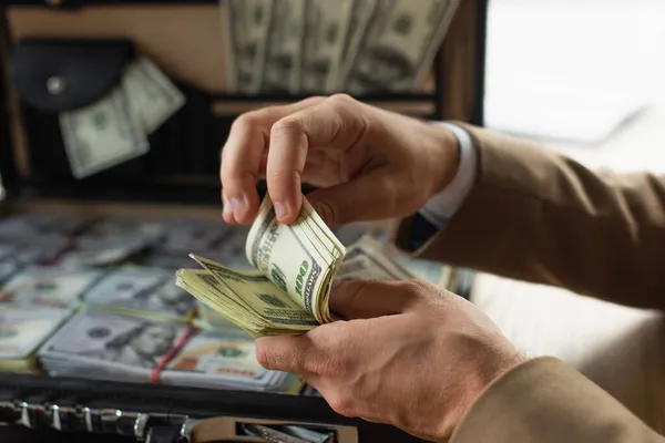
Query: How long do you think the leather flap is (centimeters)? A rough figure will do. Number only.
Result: 11
